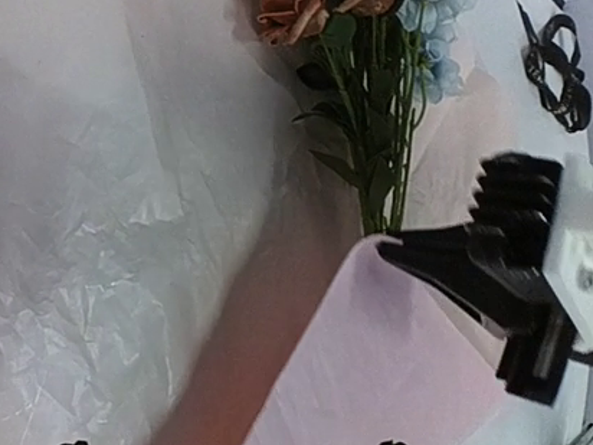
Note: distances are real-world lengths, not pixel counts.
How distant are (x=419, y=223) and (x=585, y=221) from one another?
243 mm

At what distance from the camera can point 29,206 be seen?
0.185 metres

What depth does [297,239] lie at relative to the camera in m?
0.282

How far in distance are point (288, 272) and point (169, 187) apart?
0.086 m

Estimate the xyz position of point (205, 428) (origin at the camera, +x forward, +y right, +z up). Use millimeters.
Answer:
(235, -45, -107)

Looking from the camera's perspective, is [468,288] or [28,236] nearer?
[28,236]

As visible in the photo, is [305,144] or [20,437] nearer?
[20,437]

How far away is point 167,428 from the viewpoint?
0.221 metres

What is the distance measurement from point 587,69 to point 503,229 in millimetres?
806

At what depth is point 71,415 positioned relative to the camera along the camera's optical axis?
0.624ft

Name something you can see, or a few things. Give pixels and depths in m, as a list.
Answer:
- flowers (351, 12): 0.261 m
- paper (7, 244): 0.178 m

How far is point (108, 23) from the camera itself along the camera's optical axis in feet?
0.693

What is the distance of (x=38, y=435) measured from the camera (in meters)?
0.179

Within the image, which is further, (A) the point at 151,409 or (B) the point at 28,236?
(A) the point at 151,409

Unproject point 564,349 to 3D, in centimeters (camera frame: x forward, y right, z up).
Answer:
(18.0, 11.3, -5.2)

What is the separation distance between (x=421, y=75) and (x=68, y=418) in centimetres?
28.6

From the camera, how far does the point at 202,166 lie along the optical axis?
9.55 inches

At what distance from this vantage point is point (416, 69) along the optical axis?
0.303 meters
